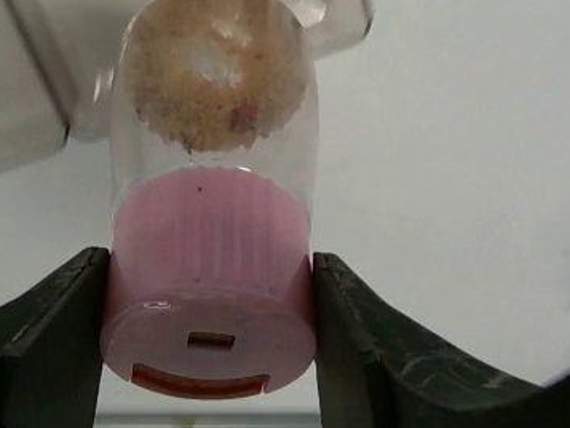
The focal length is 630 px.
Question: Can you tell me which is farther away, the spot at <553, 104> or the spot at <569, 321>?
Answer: the spot at <569, 321>

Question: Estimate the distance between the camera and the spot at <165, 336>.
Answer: approximately 12.5 cm

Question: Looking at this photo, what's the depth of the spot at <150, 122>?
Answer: approximately 14.9 cm

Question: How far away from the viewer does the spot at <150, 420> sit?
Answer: approximately 46.4 cm

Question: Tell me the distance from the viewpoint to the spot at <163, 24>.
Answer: approximately 16.2 cm

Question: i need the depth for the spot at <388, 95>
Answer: approximately 39.4 cm

